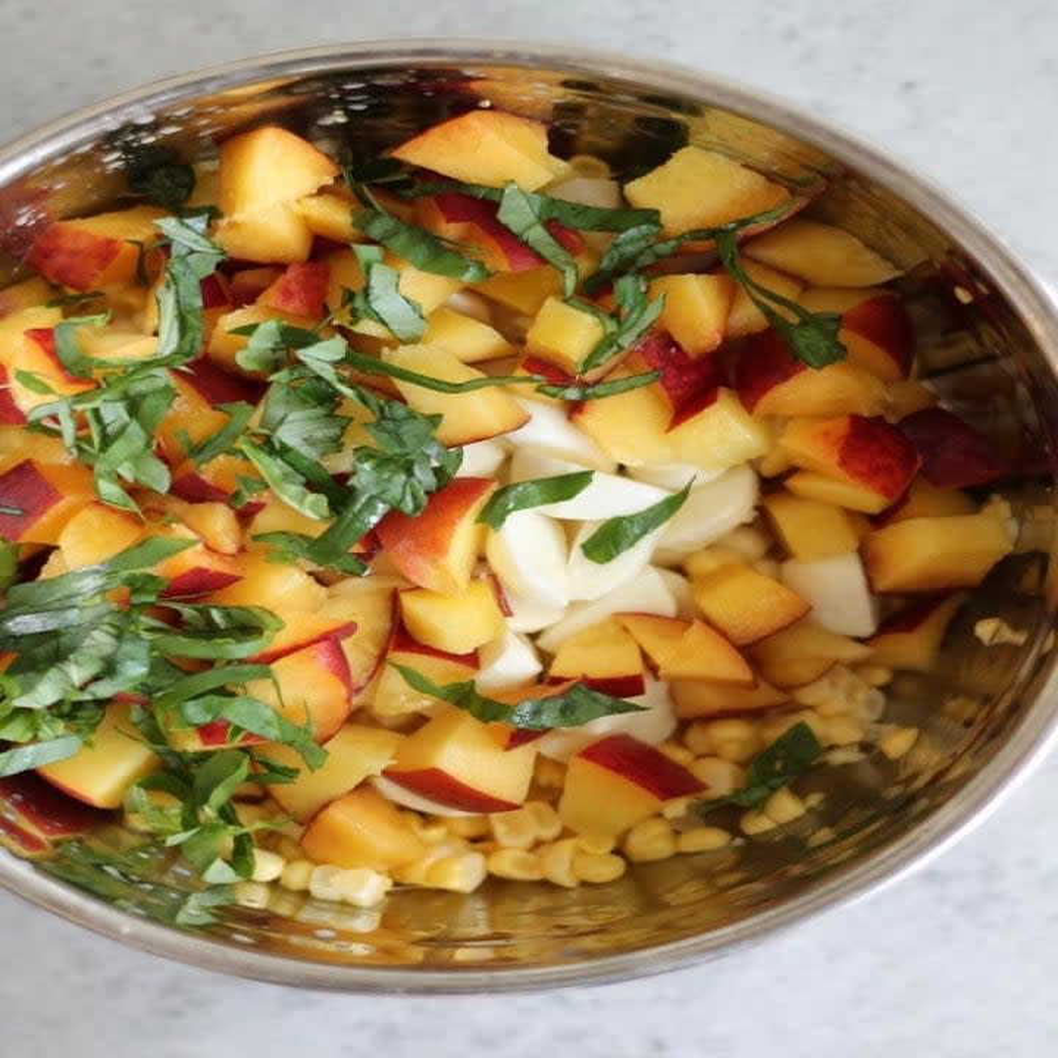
The width of the peach slice with red skin at pixel (620,785) is 1.6 centimeters.
The distance of the peach slice with red skin at pixel (620,785) from the chopped basil leaf at pixel (528,709) is about 2.2 centimeters.
The longest visible dimension of the nectarine piece at pixel (935,553) is 2.5 centimeters.
The physical length of the peach chunk with yellow flesh at pixel (485,150) comes to roughly 2.7 centimeters.
